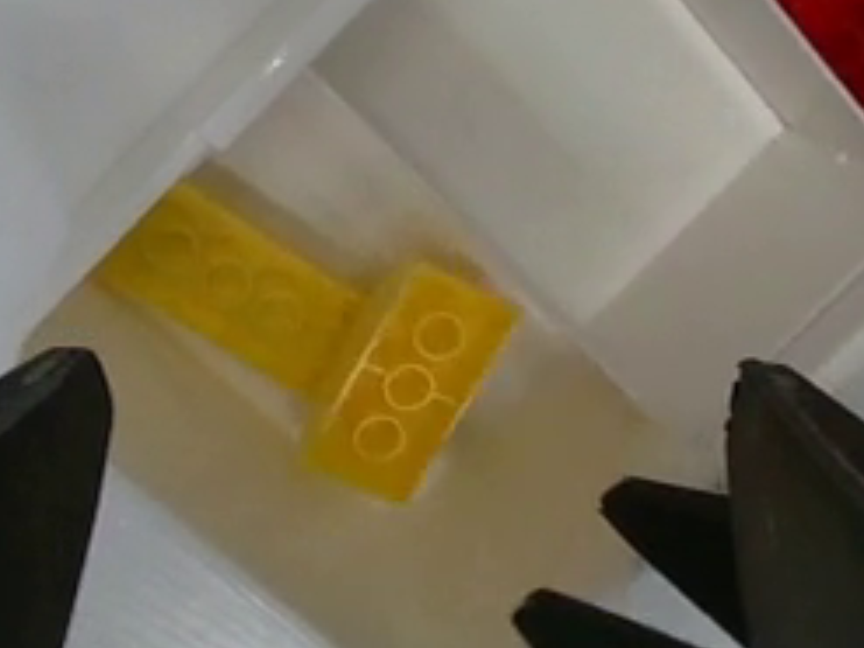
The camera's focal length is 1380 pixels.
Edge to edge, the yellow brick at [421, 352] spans 3.4 cm.
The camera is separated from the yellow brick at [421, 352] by 34.4 cm.
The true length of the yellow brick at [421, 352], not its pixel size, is 6.1 cm.
